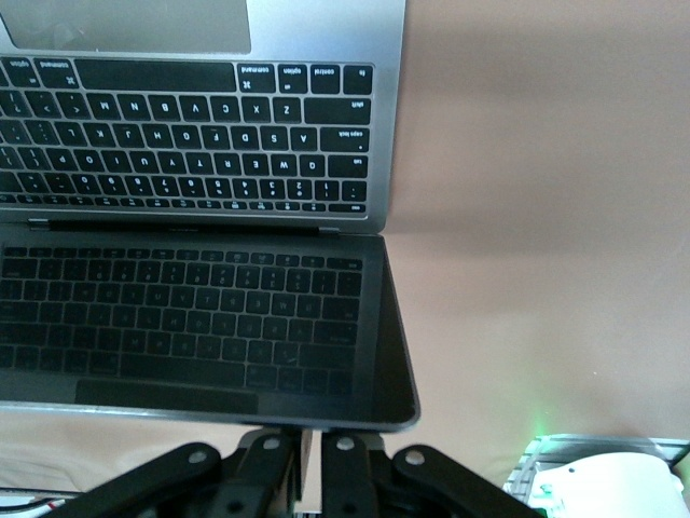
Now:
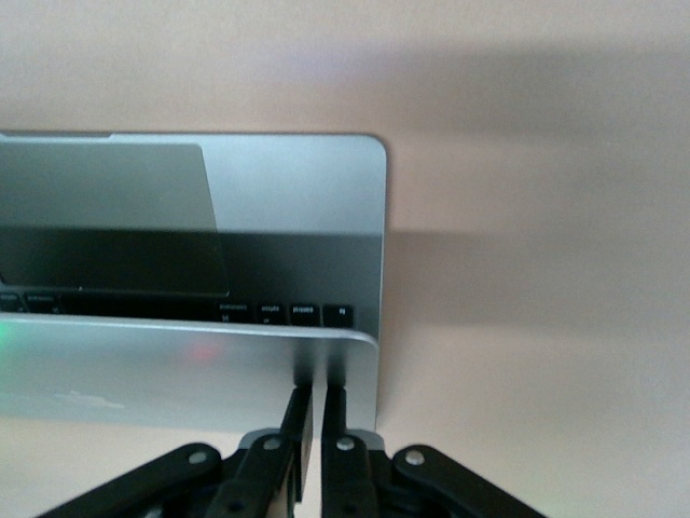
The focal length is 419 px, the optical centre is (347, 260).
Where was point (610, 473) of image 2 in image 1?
[594, 268]
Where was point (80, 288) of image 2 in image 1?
[96, 51]
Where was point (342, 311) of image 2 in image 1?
[362, 72]
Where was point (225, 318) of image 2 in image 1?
[247, 85]
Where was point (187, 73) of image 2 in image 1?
out of view
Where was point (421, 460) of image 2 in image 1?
on the gripper
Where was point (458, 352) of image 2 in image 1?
[468, 128]
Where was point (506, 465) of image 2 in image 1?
[502, 264]
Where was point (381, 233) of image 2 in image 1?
out of view
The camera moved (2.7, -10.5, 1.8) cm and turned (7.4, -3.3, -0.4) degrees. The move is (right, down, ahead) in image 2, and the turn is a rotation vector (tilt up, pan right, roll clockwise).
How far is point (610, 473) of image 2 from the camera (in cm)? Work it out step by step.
Match in image 1: (594, 268)
Lens distortion: small
Corrected for the turn = (594, 268) rotated by (-7.4, 3.3, 0.4) degrees = (631, 326)
Shift in y = 326 - 473 = -147 px
Pixels from centre = 326 - 260 = 66 px
Depth = (focal length * move down - pixels from centre * move ahead) / shift = (419 * (-10.5) - 66 * 1.8) / (-147) = (-4399.5 - 118.8) / (-147) = -4518.3 / (-147) = 30.7 cm
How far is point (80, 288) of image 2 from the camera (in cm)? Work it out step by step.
Match in image 1: (96, 51)
Lens distortion: small
Corrected for the turn = (96, 51) rotated by (-7.4, 3.3, 0.4) degrees = (141, 119)
Shift in y = 119 - 288 = -169 px
Pixels from centre = 119 - 260 = -141 px
Depth = (focal length * move down - pixels from centre * move ahead) / shift = (419 * (-10.5) - (-141) * 1.8) / (-169) = (-4399.5 - (-253.8)) / (-169) = -4145.7 / (-169) = 24.5 cm
